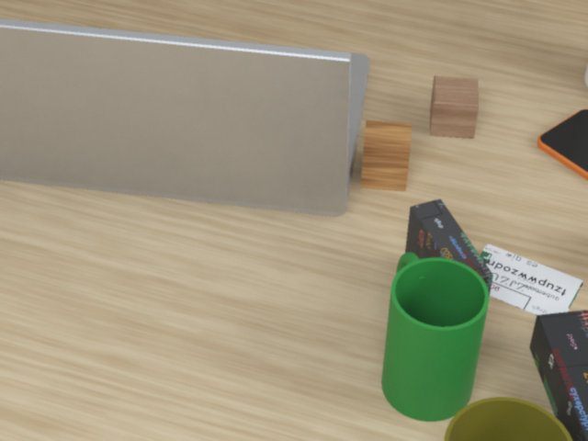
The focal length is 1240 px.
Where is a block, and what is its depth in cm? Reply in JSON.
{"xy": [386, 155], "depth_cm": 106.4}
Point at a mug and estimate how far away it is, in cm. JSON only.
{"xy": [426, 353], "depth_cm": 86.0}
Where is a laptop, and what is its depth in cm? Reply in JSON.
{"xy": [179, 116], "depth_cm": 97.3}
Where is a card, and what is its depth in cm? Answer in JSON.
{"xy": [529, 283], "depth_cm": 101.3}
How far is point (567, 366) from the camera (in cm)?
90.1
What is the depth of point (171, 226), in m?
1.055
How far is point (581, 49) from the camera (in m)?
1.247
